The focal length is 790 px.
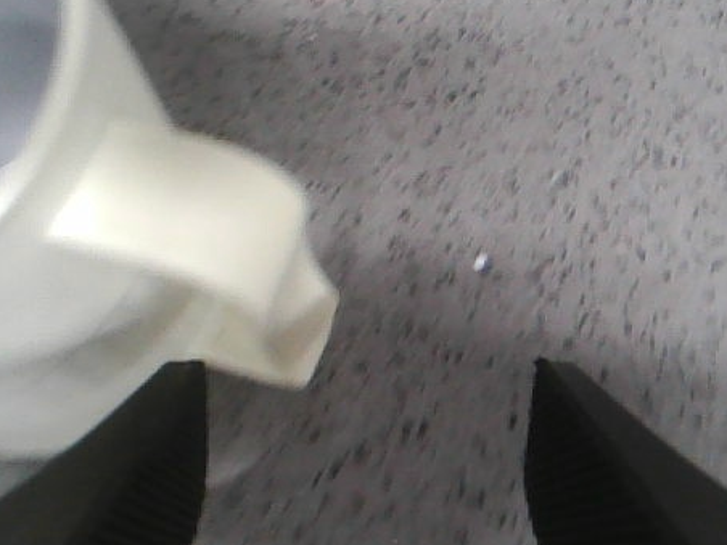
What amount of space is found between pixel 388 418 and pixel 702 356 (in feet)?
0.235

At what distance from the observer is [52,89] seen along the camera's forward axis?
0.320 ft

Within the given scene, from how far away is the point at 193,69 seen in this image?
21.1cm

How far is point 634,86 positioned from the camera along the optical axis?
0.663 ft

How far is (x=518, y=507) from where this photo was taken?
0.171 metres

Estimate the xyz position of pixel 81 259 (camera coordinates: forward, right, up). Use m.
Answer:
(0.111, -0.039, 0.002)

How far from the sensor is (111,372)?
14.9 cm

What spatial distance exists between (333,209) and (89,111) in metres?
0.098

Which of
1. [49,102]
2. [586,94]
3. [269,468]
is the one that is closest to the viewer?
[49,102]

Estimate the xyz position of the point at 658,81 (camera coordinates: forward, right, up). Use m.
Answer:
(0.202, 0.076, 0.049)

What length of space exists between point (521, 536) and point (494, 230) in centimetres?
6.9

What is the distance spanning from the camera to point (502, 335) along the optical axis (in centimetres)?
18.3

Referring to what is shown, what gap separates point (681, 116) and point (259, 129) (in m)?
0.107

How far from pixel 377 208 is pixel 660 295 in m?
0.069

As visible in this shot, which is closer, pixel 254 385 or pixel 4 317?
pixel 4 317

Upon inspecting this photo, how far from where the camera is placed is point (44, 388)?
0.134 m

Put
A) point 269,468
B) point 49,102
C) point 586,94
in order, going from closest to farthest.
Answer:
point 49,102 < point 269,468 < point 586,94

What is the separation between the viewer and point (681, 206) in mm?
191

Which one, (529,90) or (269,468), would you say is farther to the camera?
(529,90)

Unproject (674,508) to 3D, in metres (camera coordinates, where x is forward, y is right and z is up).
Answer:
(0.077, 0.030, -0.022)

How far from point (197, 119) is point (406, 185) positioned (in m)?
0.058

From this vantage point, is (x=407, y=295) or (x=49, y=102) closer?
(x=49, y=102)

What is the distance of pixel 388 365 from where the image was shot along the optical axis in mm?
182
